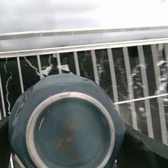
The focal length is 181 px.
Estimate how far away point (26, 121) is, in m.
0.090
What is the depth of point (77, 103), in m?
0.092
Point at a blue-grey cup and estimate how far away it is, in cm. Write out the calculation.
Location: (67, 135)
Edges: (21, 162), (112, 104)
Span in the image = sqrt((112 - 21)^2 + (162 - 104)^2) = 108 px
Actual span: about 5.7 cm
Depth = focal length * actual span / span in the image = 181 * 5.7 / 108 = 9.6 cm
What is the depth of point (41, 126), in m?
0.091
